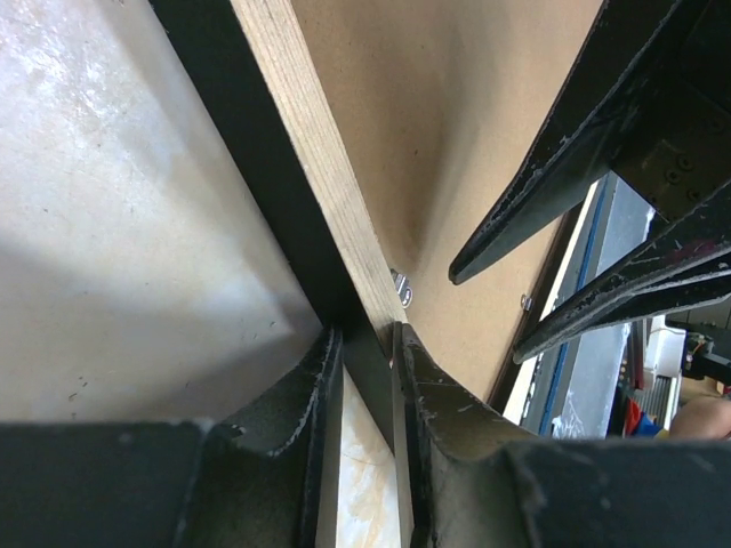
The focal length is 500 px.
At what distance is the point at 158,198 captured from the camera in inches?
3.97

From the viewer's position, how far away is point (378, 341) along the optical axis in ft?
0.473

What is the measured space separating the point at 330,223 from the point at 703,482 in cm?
9.6

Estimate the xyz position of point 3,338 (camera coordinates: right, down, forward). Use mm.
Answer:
(-60, 11, 81)

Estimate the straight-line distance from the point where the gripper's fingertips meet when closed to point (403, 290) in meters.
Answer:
0.038

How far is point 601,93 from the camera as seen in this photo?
5.30 inches

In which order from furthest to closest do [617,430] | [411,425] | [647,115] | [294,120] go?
[617,430] → [647,115] → [294,120] → [411,425]

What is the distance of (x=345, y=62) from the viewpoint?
0.138m

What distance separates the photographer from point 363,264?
5.15 inches

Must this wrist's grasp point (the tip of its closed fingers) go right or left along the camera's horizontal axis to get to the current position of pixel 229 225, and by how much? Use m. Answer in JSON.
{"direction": "left", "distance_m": 0.033}

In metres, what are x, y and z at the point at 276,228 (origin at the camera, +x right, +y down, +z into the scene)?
(-0.023, -0.012, 0.127)

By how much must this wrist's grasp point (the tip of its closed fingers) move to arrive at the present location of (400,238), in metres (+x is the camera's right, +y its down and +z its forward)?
(0.012, -0.032, 0.026)

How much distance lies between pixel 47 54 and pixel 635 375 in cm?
126.9

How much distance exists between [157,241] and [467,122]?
0.145 m

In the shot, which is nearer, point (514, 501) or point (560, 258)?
point (514, 501)

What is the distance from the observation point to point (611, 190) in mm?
540

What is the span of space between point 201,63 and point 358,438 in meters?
0.134

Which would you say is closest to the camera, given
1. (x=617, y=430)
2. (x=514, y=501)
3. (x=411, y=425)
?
(x=514, y=501)

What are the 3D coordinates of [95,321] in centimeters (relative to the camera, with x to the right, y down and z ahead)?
(-5.1, 0.9, 9.3)

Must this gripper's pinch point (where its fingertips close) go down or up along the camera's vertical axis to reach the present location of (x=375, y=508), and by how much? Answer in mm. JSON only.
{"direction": "down", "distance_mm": 76}

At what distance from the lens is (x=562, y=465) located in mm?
32

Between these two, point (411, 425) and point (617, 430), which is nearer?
point (411, 425)

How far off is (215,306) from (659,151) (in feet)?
0.492

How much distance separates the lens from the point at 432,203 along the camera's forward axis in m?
0.191

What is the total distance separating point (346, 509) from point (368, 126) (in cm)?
13.5

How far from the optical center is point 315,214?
116 mm
